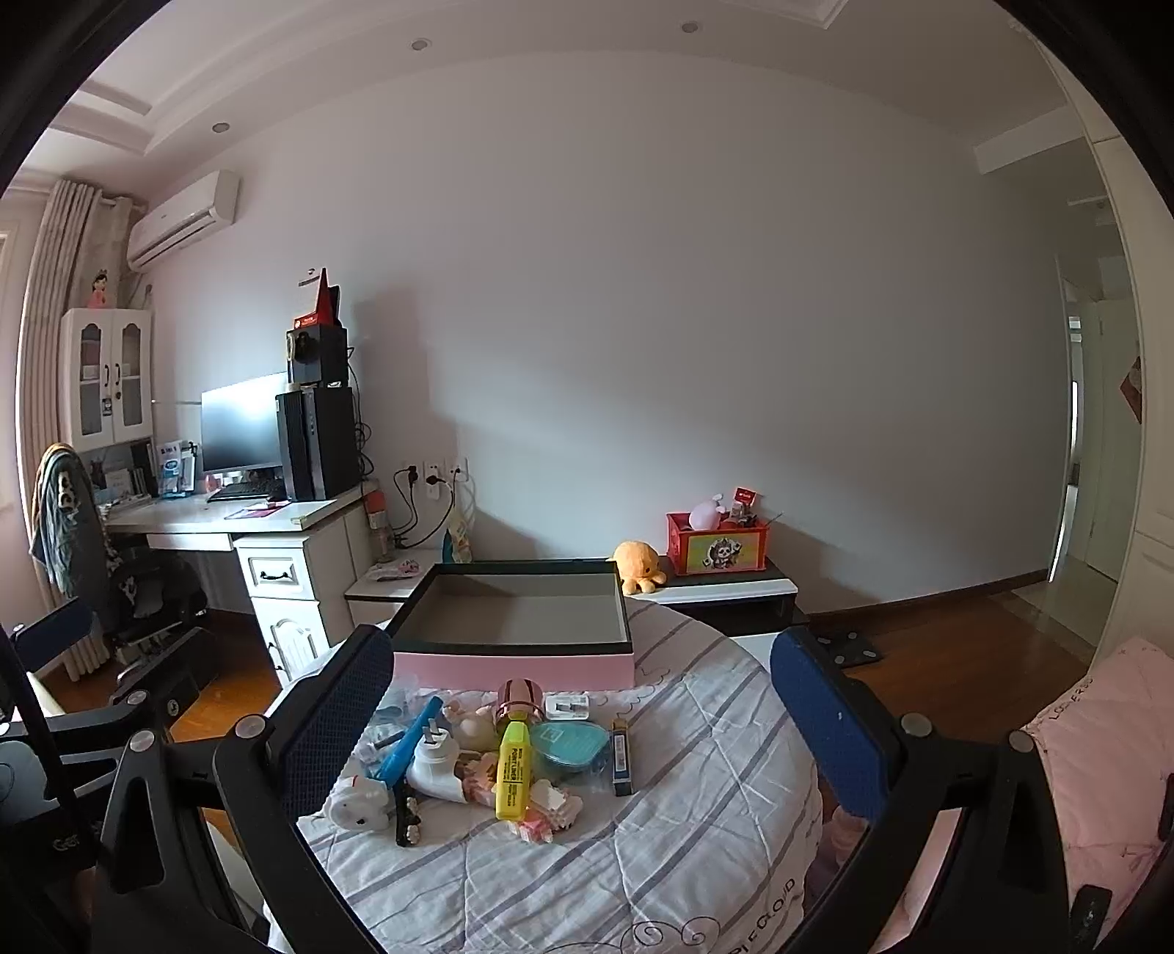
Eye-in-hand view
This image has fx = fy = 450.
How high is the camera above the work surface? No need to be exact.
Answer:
The camera is at 31cm.
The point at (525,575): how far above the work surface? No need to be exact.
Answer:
It's 3cm up.
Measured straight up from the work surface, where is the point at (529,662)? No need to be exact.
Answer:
It's 3cm up.
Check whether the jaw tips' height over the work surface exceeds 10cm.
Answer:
Yes.
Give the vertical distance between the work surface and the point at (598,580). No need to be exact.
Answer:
It's 2cm up.
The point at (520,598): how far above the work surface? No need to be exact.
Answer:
Its height is 0cm.
